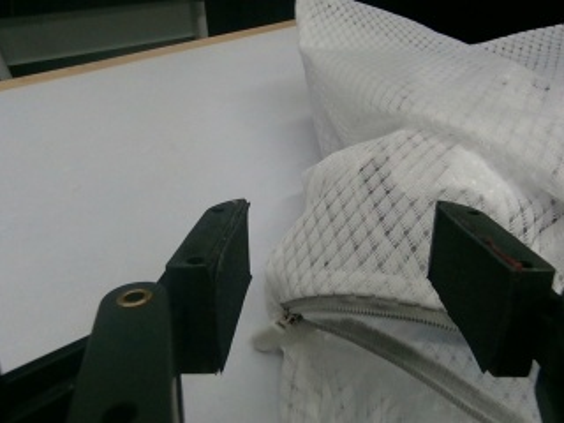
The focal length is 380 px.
<question>camera-to-spot at (122, 64) minus camera-to-spot at (457, 316)?
1: 0.584 meters 2: 1.079 meters 3: 0.316 meters</question>
<answer>3</answer>
<question>Camera-to-spot at (554, 185) range?
1: 0.019 meters 2: 0.128 meters 3: 0.067 meters 4: 0.035 meters</question>
<answer>2</answer>
<question>The spot at (251, 392) closer than 0.3 meters to the lens?
1: No 2: Yes</question>
<answer>2</answer>
